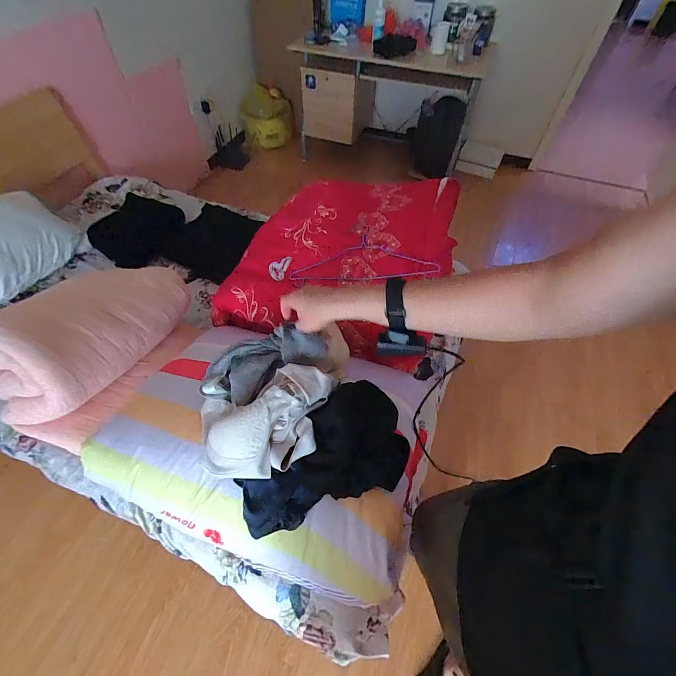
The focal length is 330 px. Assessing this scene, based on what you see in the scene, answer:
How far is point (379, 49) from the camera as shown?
1875 mm

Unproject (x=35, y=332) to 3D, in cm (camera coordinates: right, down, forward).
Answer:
(-58.9, -1.2, 64.7)

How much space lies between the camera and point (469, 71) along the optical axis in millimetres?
1927

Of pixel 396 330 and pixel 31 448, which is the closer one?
pixel 396 330

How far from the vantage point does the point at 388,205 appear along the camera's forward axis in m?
1.008

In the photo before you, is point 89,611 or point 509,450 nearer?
point 89,611

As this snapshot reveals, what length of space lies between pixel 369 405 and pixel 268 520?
0.260 meters

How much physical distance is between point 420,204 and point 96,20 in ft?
6.404

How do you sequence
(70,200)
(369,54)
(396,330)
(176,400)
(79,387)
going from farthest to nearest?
(369,54) → (70,200) → (176,400) → (79,387) → (396,330)

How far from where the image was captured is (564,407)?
1416 mm

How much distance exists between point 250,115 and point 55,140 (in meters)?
1.352

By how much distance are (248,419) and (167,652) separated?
1.039 m

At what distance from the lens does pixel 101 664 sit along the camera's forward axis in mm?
1035

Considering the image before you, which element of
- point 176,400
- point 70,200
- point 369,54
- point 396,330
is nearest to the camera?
point 396,330

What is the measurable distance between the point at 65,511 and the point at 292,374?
1.360m

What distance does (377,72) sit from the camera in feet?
6.494

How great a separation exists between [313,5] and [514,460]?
259.9cm

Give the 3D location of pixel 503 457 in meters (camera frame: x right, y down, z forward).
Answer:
(0.722, 0.520, 1.451)

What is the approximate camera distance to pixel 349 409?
610 mm

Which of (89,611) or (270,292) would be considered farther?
(89,611)

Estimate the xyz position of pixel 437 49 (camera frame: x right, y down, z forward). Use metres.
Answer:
(0.555, -1.614, 1.858)

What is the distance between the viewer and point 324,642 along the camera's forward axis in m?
0.732

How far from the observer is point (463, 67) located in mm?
1906
